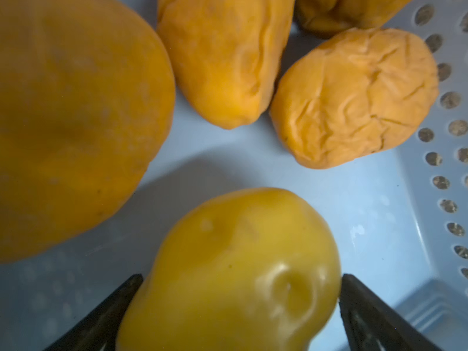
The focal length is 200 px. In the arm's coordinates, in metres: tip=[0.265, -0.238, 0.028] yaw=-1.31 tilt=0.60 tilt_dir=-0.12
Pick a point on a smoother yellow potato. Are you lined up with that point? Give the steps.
Smoother yellow potato: at (237, 257)
Spot straight below the gripper: (242, 285)
Gap right in the image: about -0.011 m
Gap up in the image: about 0.022 m
Image right, in the arm's axes = (cos(yaw), sin(yaw)) = (cos(-1.31), sin(-1.31)) = (0.258, -0.966)
Image up, in the arm's axes = (-sin(yaw), cos(yaw)) = (0.966, 0.258)
Move = gap right * image right + gap up * image up = -0.011 * (0.258, -0.966) + 0.022 * (0.966, 0.258) = (0.018, 0.016) m
New position = tip + move = (0.265, -0.238) + (0.018, 0.016) = (0.283, -0.222) m
Length of the move = sqrt(0.018^2 + 0.016^2) = 0.024 m
Lined up (within 0.02 m)? 0.024 >= 0.02, so no
